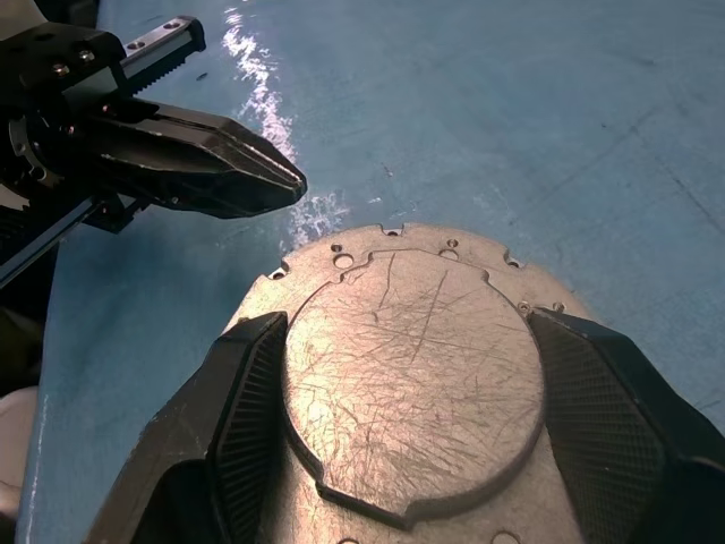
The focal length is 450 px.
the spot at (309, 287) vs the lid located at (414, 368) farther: The spot at (309, 287)
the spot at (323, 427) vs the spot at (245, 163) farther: The spot at (245, 163)
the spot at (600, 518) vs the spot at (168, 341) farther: The spot at (168, 341)
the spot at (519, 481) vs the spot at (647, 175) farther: The spot at (647, 175)
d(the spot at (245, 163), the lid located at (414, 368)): 80 millimetres
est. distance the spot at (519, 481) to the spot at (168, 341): 138 millimetres
